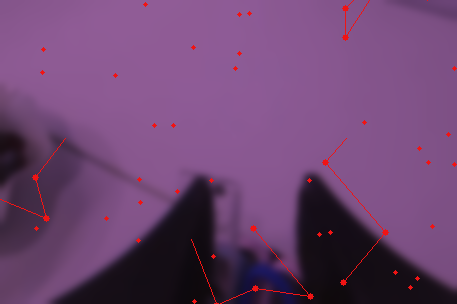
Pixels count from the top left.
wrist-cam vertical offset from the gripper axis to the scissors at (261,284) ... 2.9 inches down
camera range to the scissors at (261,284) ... 7.1 inches
